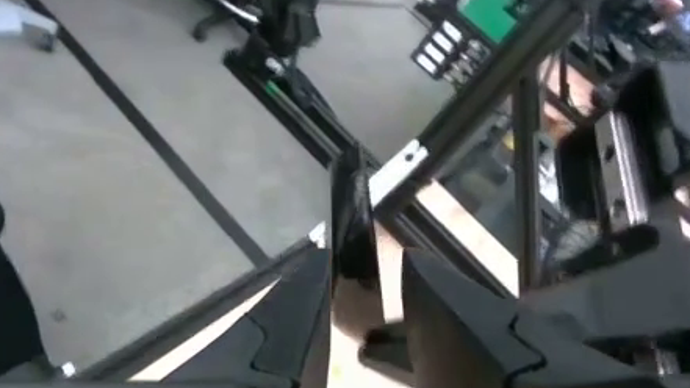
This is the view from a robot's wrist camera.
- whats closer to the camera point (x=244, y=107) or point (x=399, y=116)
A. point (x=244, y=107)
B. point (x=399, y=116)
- A.
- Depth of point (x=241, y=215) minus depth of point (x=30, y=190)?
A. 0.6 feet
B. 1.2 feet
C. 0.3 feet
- B.
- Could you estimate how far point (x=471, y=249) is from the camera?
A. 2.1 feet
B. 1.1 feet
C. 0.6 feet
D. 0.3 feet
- A.
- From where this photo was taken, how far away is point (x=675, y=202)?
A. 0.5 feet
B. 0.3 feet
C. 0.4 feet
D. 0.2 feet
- A.
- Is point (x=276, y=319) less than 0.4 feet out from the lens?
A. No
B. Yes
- B.
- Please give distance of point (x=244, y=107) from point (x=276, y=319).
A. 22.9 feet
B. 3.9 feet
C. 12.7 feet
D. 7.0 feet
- D.
